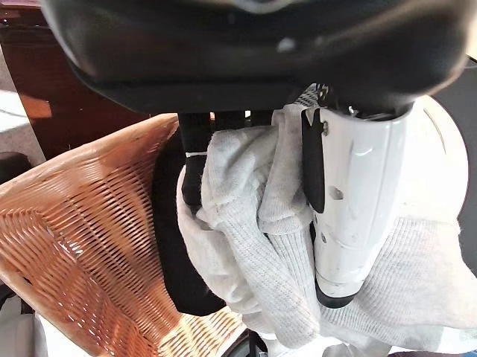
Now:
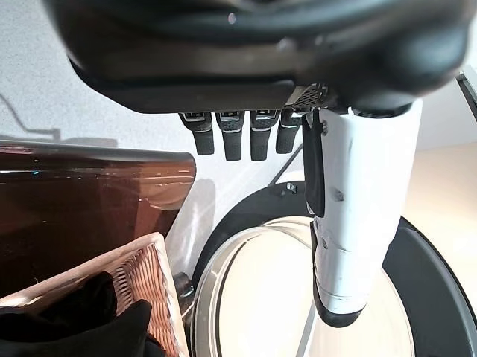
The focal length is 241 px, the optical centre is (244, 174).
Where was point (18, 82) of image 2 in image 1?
out of view
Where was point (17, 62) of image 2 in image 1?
out of view
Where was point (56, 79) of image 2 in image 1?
out of view
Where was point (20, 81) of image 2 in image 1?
out of view
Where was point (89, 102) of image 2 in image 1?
out of view
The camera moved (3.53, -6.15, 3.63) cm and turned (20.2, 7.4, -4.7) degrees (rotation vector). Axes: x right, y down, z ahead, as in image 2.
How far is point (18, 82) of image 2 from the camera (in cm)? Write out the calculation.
Match in image 1: out of view, so can't triangulate
Estimated depth ≈ 47.7 cm
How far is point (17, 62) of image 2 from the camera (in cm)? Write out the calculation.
Match in image 1: out of view, so can't triangulate
Estimated depth ≈ 48.1 cm
